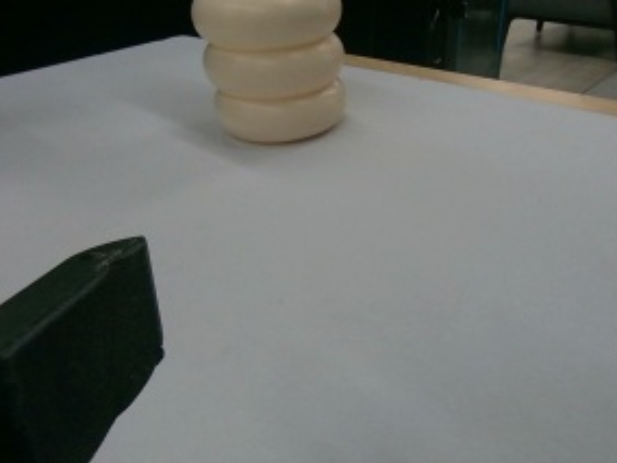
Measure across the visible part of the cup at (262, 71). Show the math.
Real size ≈ 9.2 cm
Edges: (207, 71), (340, 71)
Size in pixels = 340 - 207 = 133 px
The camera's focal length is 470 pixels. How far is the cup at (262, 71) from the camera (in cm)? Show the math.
Depth = focal length * real size / size in pixels = 470 * 9.2 / 133 = 32.5 cm
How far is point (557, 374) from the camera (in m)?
0.172
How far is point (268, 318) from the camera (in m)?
0.202
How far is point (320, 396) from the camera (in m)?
0.169
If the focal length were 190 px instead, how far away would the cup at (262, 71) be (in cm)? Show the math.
Depth = focal length * real size / size in pixels = 190 * 9.2 / 133 = 13.1 cm
